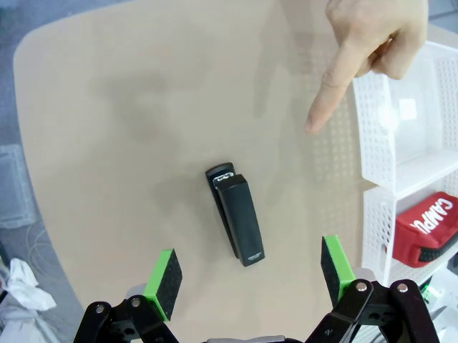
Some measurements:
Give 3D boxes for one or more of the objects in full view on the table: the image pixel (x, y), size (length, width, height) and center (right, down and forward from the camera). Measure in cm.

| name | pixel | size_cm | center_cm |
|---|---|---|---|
| black stapler | [230, 191] | [11.3, 3.3, 5.8] | [0.8, 5.0, 28.0] |

